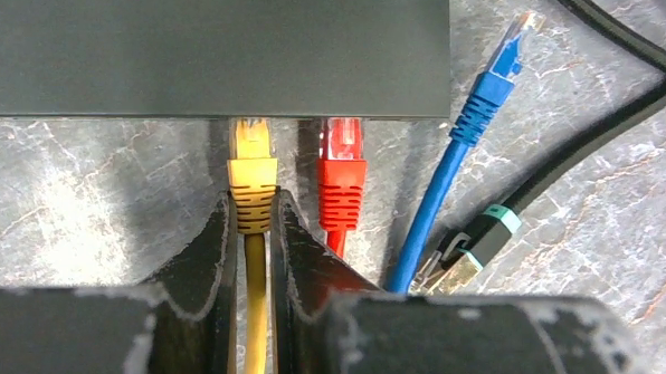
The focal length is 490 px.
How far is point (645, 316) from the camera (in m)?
0.18
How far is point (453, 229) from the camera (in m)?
0.17
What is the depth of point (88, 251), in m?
0.15
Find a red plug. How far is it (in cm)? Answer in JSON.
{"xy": [343, 166], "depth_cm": 14.4}
